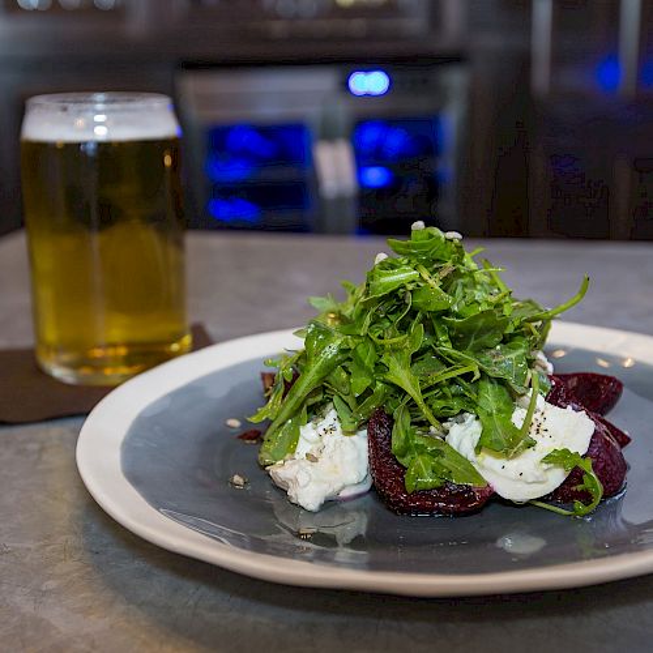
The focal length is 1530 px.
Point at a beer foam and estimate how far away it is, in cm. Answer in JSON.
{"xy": [98, 123], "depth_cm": 67.2}
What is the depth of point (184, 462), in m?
0.548
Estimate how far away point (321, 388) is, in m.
0.547
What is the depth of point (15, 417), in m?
0.643
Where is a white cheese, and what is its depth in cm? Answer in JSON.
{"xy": [528, 461], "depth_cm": 51.3}
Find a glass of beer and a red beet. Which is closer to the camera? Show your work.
Glass of beer: pixel (105, 234), depth ~ 68.6 cm
Red beet: pixel (397, 487), depth ~ 51.4 cm
Comparison: 51.4 < 68.6
Closer: red beet
